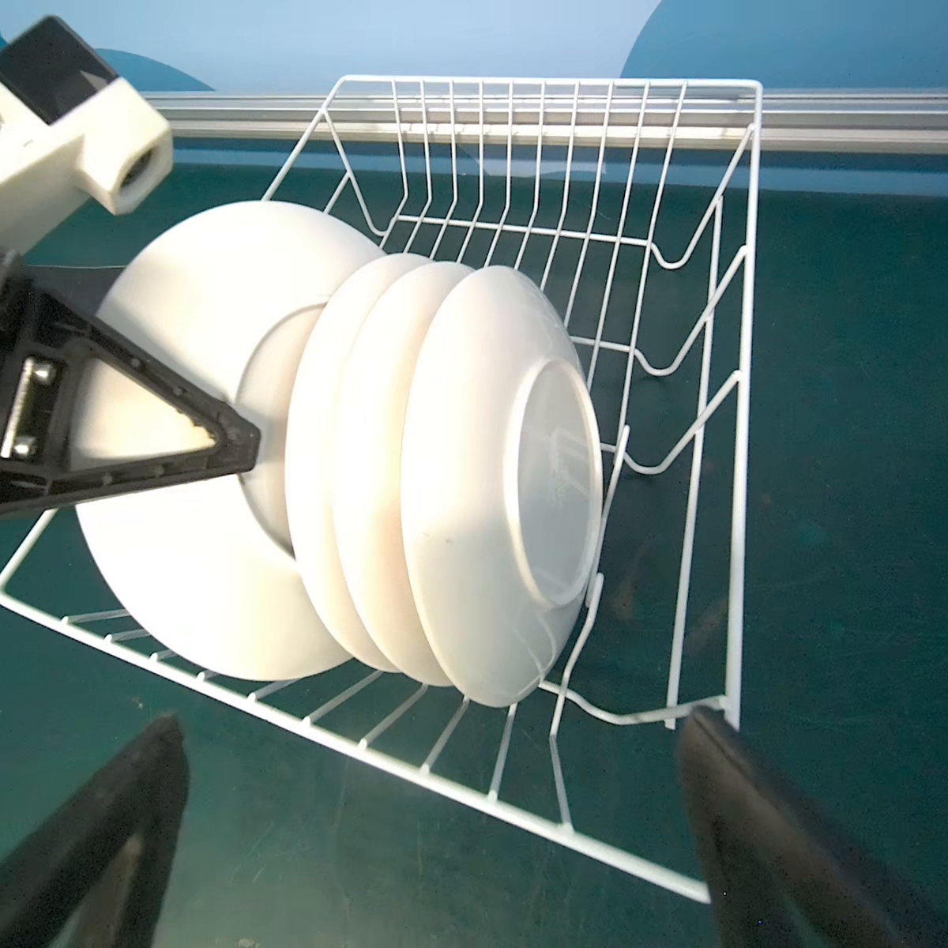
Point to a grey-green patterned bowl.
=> I don't see the grey-green patterned bowl anywhere in the frame.
Locate any big plate and estimate the distance from the camera (cm).
=> (x=193, y=575), 19.5 centimeters
